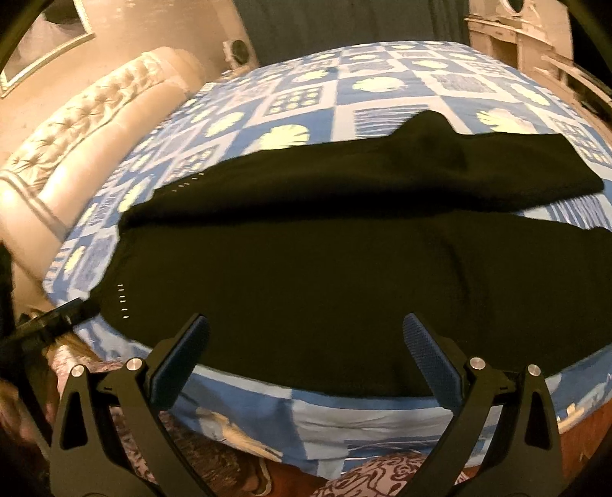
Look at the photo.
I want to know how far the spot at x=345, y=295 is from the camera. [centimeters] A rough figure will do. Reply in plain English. The distance between the lens and the spot at x=345, y=295 is 19 cm.
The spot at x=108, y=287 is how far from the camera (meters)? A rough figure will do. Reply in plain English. From where the picture was taken, the spot at x=108, y=287 is about 0.31 m away.
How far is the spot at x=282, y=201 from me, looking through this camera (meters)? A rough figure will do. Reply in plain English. Seen from the camera, the spot at x=282, y=201 lies at a depth of 0.26 m.
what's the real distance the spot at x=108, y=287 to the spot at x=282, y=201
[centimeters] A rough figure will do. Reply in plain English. A string stretched from the spot at x=108, y=287 to the spot at x=282, y=201 would measure 36 cm.
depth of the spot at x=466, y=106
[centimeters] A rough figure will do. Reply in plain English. The distance between the lens and the spot at x=466, y=106 is 33 cm.
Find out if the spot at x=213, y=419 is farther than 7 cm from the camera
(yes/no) Yes
